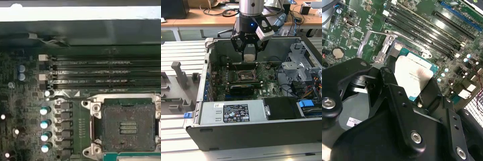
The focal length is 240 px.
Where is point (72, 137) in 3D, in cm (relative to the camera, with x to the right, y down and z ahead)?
(-0.9, 6.4, 27.7)

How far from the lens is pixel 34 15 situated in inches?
4.99

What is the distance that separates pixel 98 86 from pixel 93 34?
75mm

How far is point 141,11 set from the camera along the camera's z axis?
118 millimetres

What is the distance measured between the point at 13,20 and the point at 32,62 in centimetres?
15.8

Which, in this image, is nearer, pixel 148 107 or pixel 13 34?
pixel 13 34

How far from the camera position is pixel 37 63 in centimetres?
28.4

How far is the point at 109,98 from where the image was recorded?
26.9cm

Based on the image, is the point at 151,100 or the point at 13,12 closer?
the point at 13,12

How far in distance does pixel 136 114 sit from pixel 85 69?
0.246 feet

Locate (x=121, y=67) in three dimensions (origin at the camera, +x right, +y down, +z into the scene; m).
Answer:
(0.045, -0.014, 0.266)

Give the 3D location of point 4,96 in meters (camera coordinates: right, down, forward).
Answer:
(-0.084, 0.019, 0.290)

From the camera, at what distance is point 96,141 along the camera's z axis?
270 mm

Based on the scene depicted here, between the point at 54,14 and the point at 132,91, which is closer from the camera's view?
the point at 54,14

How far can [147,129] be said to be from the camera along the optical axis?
0.851ft

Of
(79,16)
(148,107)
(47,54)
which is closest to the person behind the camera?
(79,16)

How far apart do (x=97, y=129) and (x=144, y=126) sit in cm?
5.2

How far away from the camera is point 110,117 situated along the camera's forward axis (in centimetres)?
26.7

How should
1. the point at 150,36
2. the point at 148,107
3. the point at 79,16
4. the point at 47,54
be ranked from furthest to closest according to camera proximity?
the point at 47,54 > the point at 148,107 > the point at 150,36 > the point at 79,16

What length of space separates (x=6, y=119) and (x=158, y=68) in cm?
17.9

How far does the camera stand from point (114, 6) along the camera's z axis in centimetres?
12.0

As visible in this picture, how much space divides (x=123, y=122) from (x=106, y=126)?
19 mm

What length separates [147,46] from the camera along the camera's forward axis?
261mm
